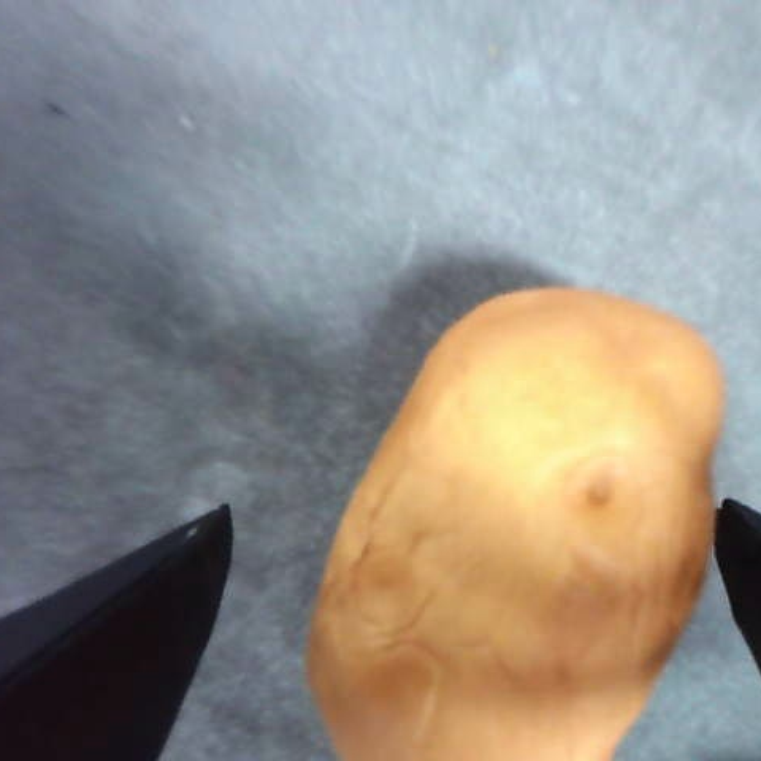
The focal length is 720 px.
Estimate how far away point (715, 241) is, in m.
0.170
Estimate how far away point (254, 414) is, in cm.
16.7
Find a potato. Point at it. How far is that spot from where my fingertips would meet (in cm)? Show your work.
Where the fingertips would meet: pixel (474, 527), depth: about 13.3 cm
Potato: pixel (520, 550), depth: about 11.0 cm
Ahead = object depth - fingertip depth = 11.0 - 13.3 = -2.3 cm
Right of the fingertips: about 0.7 cm
Down from the fingertips: about -0.1 cm
Distance = sqrt(ahead^2 + right^2 + down^2) = sqrt((-2.3)^2 + 0.7^2 + (-0.1)^2) = 2.4 cm
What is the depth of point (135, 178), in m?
0.172
